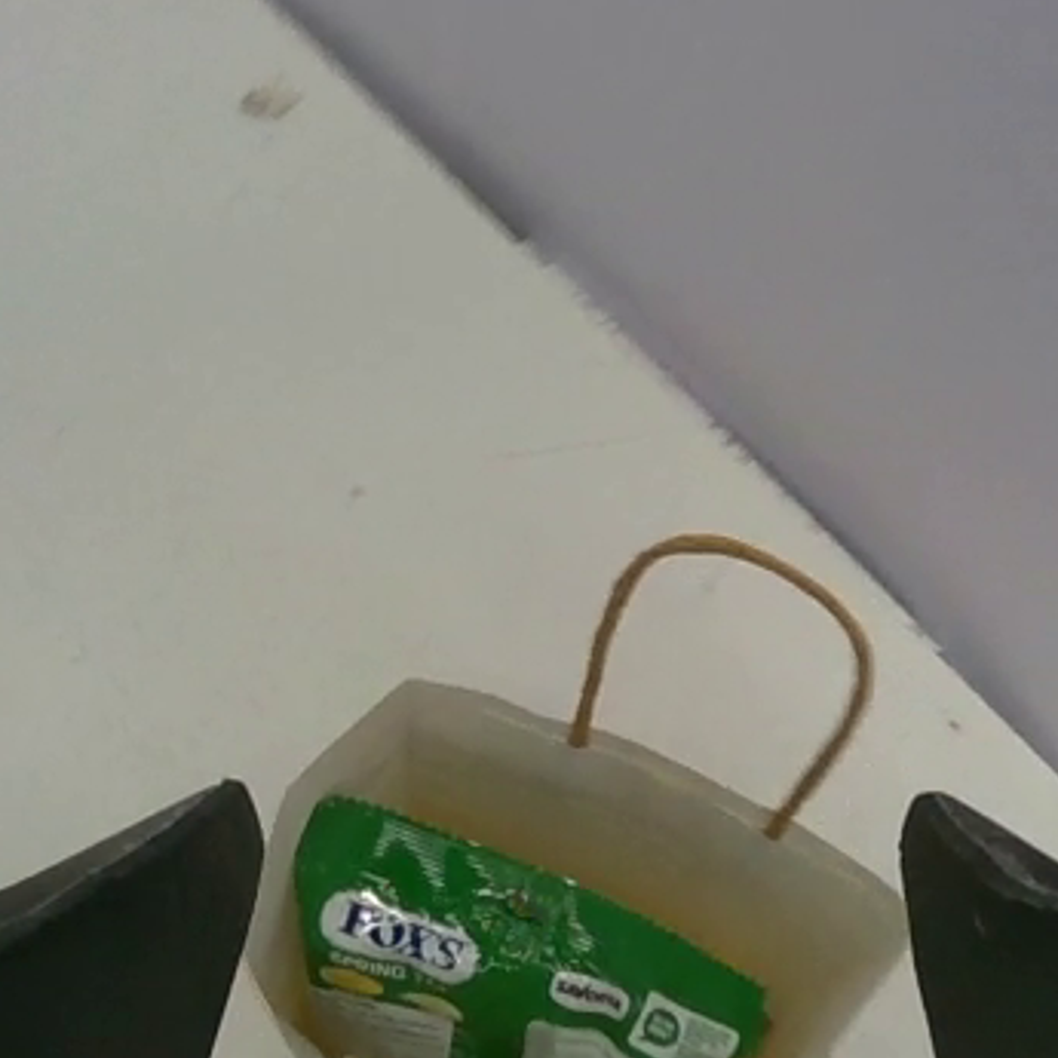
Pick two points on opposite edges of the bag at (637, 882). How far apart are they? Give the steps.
True size ≈ 15.1 cm
Opposite edges: (367, 716), (853, 1015)
Size in pixels = √((853 − 367)² + (1015 − 716)²) = 571 px
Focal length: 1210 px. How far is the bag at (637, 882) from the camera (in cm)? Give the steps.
Depth = focal length × true size ÷ size in pixels = 1210 × 15.1 ÷ 571 = 32.0 cm
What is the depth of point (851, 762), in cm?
55.7
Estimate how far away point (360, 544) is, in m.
0.564
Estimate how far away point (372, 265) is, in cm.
63.8
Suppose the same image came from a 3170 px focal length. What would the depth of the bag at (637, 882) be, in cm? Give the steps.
Depth = focal length × true size ÷ size in pixels = 3170 × 15.1 ÷ 571 = 83.8 cm
